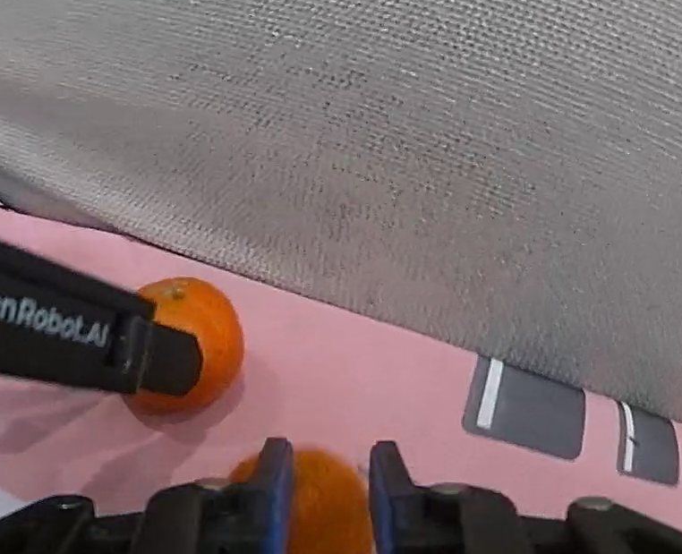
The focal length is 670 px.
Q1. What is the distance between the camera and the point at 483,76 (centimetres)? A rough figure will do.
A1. 20 centimetres.

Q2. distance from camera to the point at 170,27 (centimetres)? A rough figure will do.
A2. 23 centimetres.

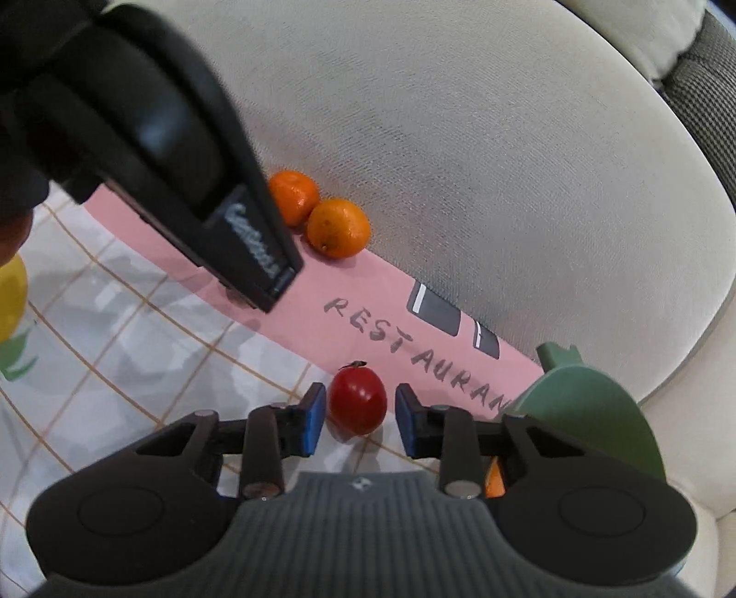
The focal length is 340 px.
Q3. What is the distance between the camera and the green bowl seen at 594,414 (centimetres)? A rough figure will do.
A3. 18 centimetres.

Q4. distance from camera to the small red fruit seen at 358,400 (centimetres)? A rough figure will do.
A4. 16 centimetres.

